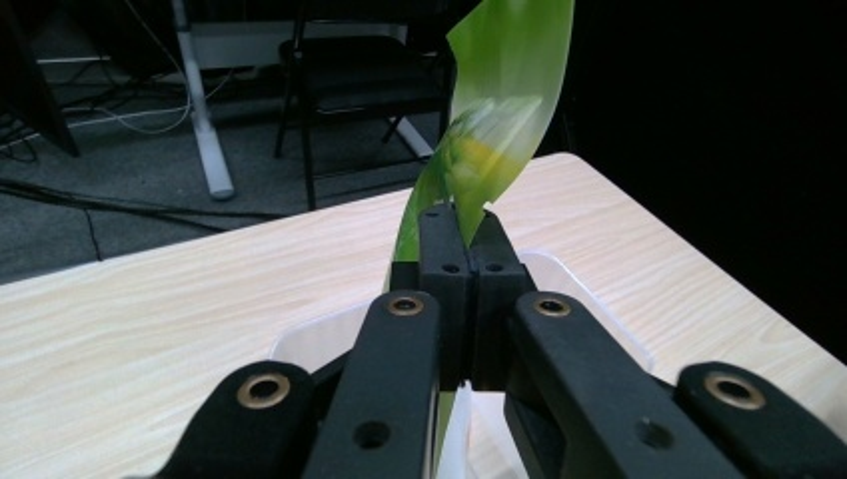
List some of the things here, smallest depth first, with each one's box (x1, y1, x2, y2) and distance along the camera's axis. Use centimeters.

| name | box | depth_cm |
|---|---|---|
| white plastic container | [270, 251, 653, 479] | 33.2 |
| black folding chair | [276, 0, 455, 210] | 115.7 |
| white metal table leg | [172, 0, 234, 200] | 146.8 |

